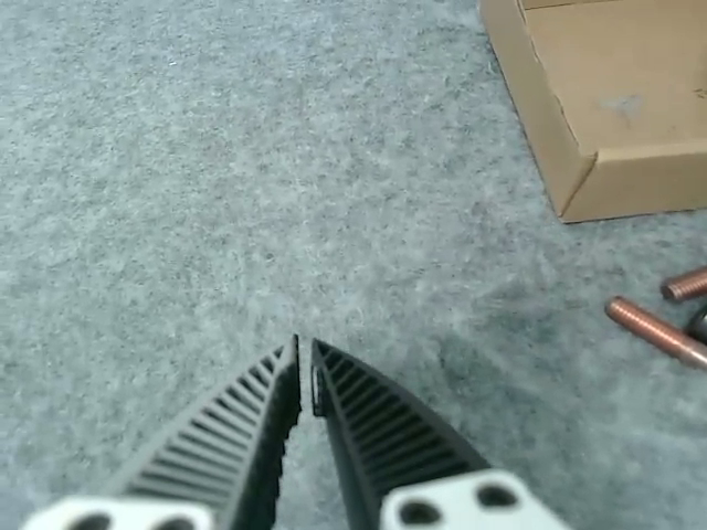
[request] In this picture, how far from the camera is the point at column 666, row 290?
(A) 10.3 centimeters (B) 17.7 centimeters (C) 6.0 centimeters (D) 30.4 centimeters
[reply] (B)
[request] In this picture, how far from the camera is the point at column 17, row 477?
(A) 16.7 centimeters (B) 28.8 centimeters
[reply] (A)
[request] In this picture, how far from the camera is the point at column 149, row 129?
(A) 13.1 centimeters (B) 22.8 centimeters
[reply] (B)
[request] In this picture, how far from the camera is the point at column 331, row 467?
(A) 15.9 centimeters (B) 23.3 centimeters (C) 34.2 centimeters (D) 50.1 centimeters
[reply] (A)
